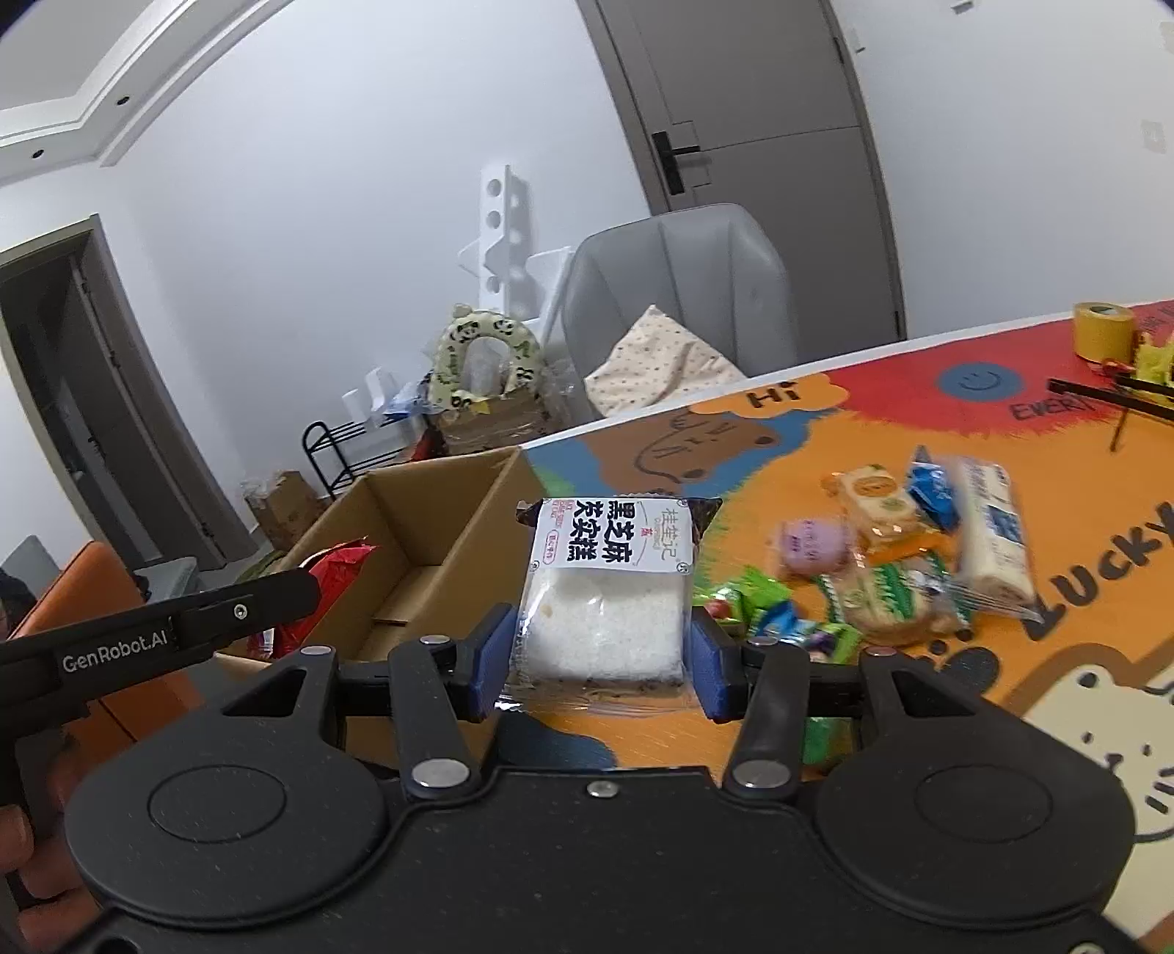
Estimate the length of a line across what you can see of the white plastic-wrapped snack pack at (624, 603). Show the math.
Actual size ≈ 4.4 cm
Opposite edges: (523, 595), (690, 609)
Apparent size = √((690 − 523)² + (609 − 595)²) = 168 px
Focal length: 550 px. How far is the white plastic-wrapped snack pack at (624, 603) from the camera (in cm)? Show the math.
Depth = focal length × actual size / apparent size = 550 × 4.4 / 168 = 14.4 cm
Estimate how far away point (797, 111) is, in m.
1.520
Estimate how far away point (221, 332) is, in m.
2.065
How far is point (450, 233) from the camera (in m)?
1.844
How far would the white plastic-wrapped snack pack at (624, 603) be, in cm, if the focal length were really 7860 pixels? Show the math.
Depth = focal length × actual size / apparent size = 7860 × 4.4 / 168 = 205.9 cm
